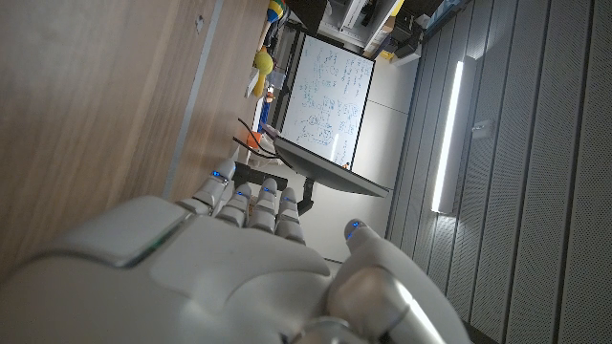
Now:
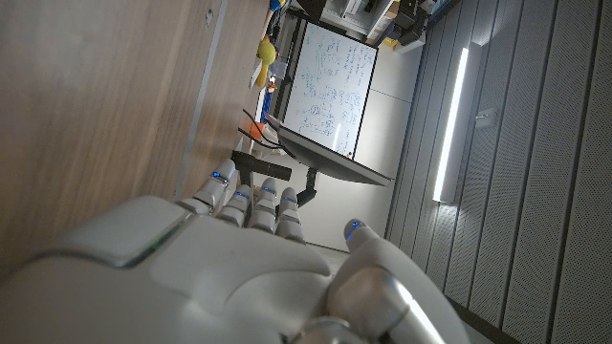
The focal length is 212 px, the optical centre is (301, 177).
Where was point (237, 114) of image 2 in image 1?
[232, 123]
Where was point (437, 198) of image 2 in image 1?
[435, 208]
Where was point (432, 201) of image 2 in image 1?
[430, 211]
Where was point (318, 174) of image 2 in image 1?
[316, 184]
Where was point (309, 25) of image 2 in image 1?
[307, 37]
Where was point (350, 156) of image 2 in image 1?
[347, 166]
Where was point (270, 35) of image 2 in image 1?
[267, 46]
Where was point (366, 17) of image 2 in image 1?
[363, 31]
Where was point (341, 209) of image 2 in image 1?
[339, 221]
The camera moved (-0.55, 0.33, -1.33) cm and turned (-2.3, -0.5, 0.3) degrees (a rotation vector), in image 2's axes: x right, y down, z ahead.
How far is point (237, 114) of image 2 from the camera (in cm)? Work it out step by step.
Match in image 1: (232, 123)
Lens distortion: small
Without the rotation = (232, 123) rotated by (2.3, 0.5, -0.3) degrees = (233, 114)
Disparity in x = 233 − 237 = -4 px, too small to triangulate
Depth by eye ≈ 47.8 cm
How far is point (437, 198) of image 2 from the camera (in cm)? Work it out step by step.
Match in image 1: (435, 208)
Lens distortion: small
Without the rotation = (435, 208) rotated by (2.3, 0.5, -0.3) degrees = (437, 199)
Disparity in y = 199 − 198 = 1 px, too small to triangulate
Depth by eye ≈ 168.1 cm
